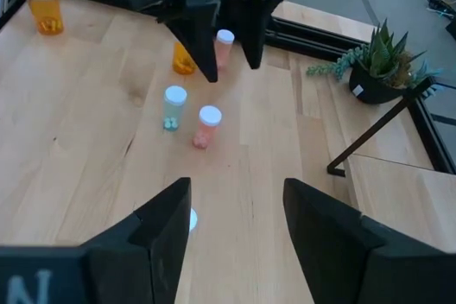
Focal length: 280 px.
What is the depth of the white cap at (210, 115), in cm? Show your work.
Real size ≈ 2.7 cm
Edge pixels: (199, 112), (220, 119)
Apparent size = √((220 - 199)² + (119 - 112)²) = 22 px
Distance = focal length × real size / apparent size = 280 × 2.7 / 22 = 34.4 cm
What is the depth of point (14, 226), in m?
0.277
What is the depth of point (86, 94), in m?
0.386
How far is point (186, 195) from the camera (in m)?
0.092
